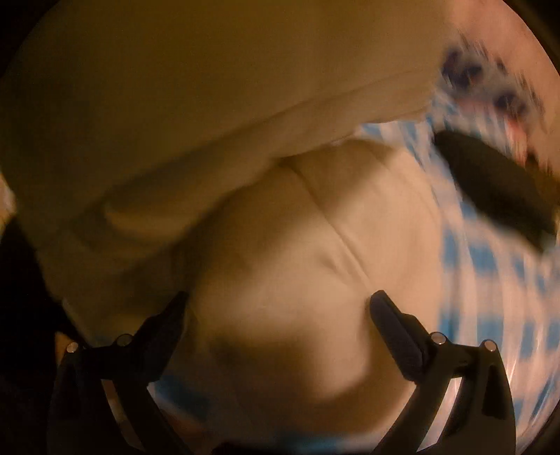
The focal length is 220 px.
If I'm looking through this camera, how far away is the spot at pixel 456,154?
Its depth is about 371 millimeters.
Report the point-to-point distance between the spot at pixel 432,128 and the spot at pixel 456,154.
Looks like 182 millimeters.
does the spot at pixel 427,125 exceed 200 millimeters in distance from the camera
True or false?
True
